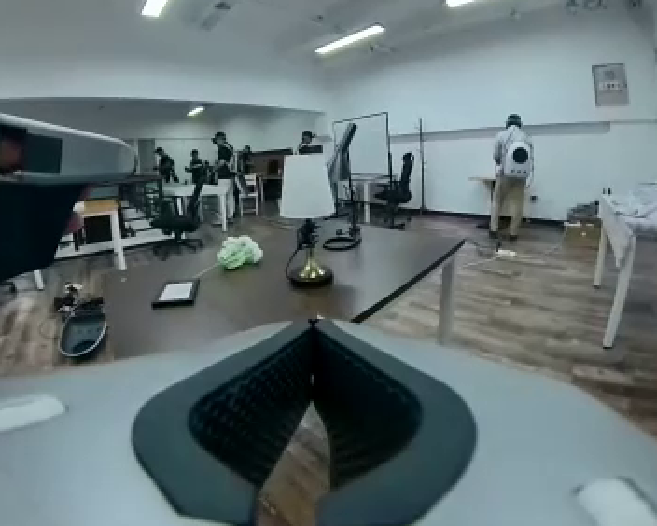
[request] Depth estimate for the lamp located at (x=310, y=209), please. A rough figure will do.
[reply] Maybe 0.72 m.
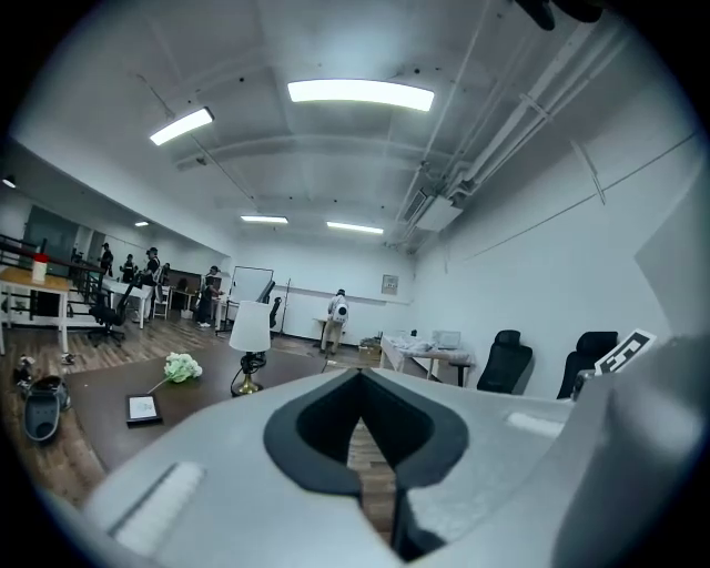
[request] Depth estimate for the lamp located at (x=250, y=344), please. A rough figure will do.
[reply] Maybe 0.51 m.
